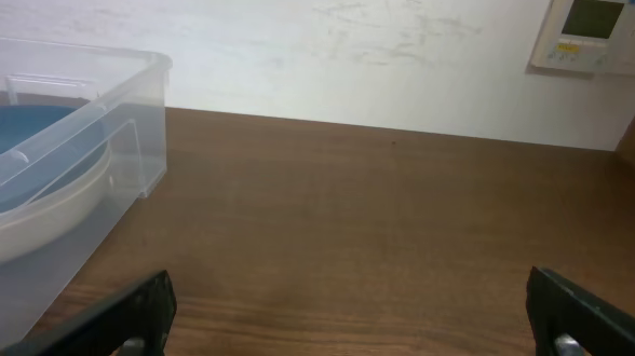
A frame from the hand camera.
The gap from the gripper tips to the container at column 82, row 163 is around 10.5 inches.
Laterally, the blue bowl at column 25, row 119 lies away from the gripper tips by 13.3 inches to the left.
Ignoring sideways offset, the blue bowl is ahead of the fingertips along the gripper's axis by 10.9 inches.
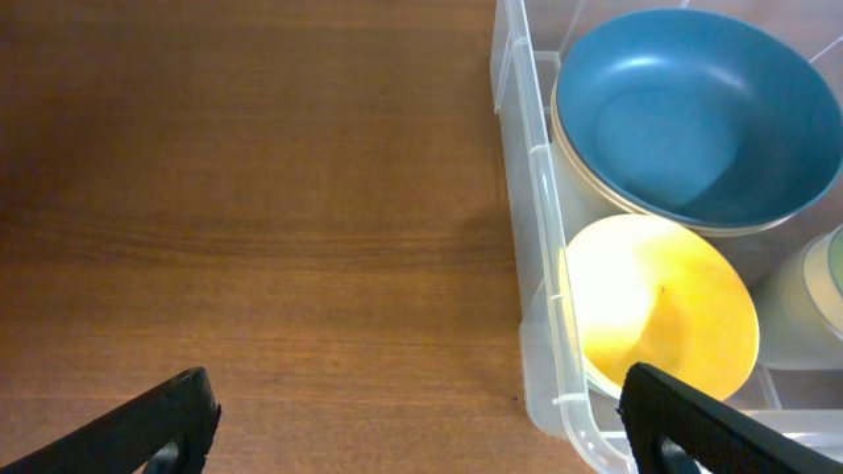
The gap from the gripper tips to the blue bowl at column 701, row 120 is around 15.3 inches.
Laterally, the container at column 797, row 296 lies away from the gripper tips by 8.6 inches to the right.
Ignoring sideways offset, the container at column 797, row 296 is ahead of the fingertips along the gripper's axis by 5.3 inches.
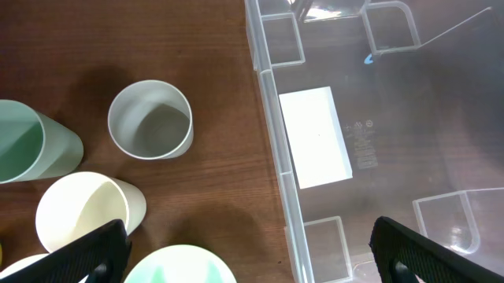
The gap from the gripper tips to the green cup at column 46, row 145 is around 9.2 inches.
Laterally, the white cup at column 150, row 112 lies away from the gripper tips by 4.8 inches to the left.
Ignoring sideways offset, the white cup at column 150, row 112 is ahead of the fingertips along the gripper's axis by 8.4 inches.
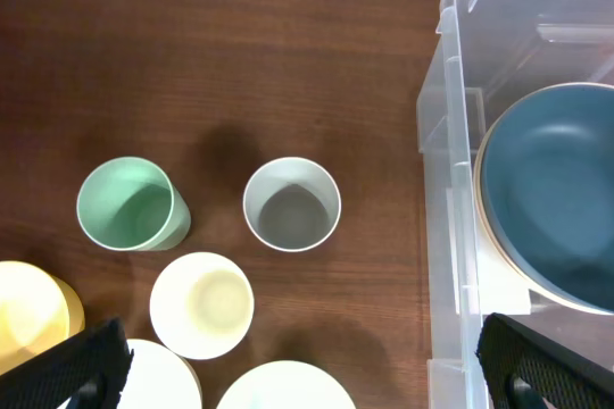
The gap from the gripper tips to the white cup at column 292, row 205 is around 11.1 inches.
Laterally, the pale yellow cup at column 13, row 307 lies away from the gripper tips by 11.0 inches to the left.
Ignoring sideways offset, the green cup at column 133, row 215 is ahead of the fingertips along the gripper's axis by 9.8 inches.
